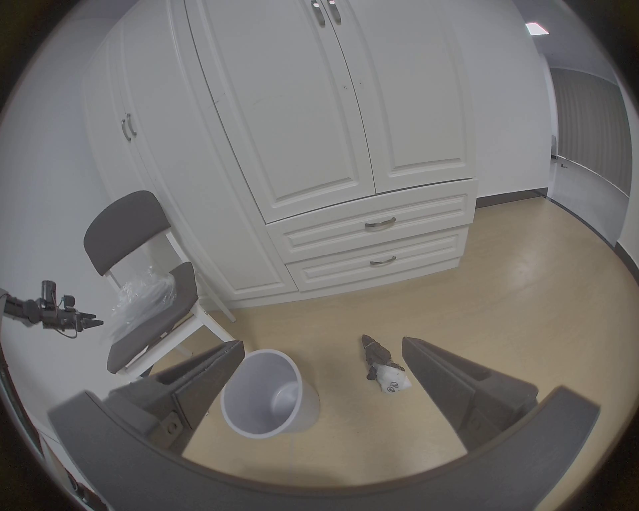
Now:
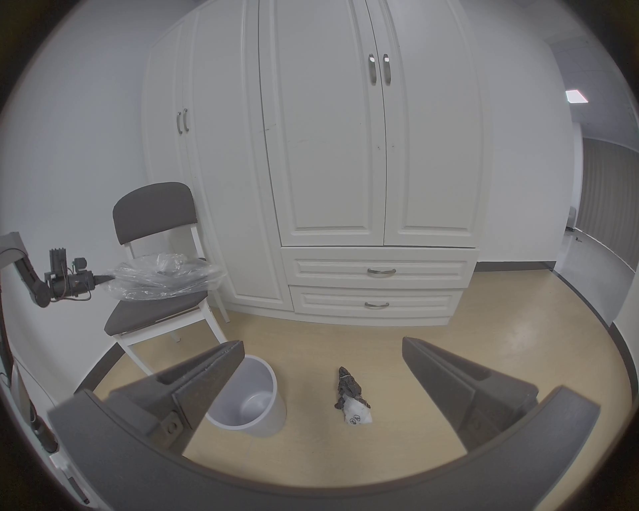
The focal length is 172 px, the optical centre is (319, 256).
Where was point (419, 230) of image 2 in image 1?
[410, 168]
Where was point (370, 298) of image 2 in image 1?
[375, 255]
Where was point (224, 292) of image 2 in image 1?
[221, 292]
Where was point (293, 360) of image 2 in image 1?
[311, 341]
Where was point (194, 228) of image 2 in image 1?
[169, 233]
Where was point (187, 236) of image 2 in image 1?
[165, 244]
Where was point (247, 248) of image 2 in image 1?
[230, 237]
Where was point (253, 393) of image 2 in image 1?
[278, 387]
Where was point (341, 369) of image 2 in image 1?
[364, 338]
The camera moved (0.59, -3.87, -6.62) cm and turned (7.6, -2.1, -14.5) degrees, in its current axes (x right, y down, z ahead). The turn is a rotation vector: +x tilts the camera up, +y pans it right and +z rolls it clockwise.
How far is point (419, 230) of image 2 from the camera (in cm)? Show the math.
Same point in image 1: (410, 168)
Lens distortion: too large to triangulate
Estimated depth ≈ 56.3 cm
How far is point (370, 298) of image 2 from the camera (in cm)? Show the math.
Same point in image 1: (375, 255)
Lens distortion: small
Without the rotation = (375, 255) rotated by (-7.6, 2.1, 14.5) degrees = (378, 293)
Disparity in x = 378 − 370 = 8 px, too small to triangulate
Estimated depth ≈ 72.6 cm
